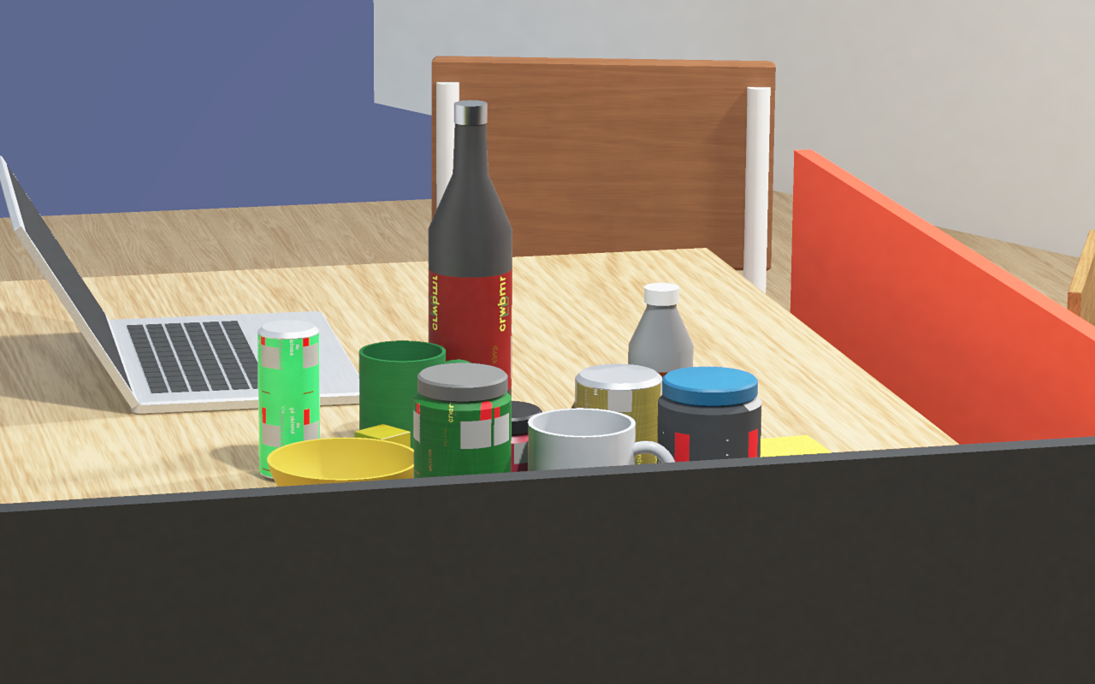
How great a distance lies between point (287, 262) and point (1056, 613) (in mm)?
4569

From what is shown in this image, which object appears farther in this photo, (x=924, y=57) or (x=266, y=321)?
(x=924, y=57)

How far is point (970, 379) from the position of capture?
3.52 m

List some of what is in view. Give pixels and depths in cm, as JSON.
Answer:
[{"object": "can", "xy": [287, 386], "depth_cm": 310.1}]

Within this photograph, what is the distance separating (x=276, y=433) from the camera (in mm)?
3113

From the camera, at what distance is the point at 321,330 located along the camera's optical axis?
3.60 metres

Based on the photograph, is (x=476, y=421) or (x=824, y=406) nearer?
(x=476, y=421)

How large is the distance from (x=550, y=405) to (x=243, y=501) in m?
0.94

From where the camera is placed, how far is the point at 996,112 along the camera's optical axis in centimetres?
729.5

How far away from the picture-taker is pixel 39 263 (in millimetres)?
3281

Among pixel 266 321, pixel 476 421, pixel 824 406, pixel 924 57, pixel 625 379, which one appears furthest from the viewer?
pixel 924 57

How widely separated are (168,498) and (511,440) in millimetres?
497

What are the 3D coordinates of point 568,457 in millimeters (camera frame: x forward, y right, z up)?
(2889, 17, -93)

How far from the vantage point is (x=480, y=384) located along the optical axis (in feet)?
9.38

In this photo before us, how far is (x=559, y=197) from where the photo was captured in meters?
4.45

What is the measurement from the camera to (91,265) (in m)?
7.07

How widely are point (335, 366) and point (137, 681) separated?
101.5 cm

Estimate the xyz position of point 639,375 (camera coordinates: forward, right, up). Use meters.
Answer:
(3.056, 0.078, -0.029)
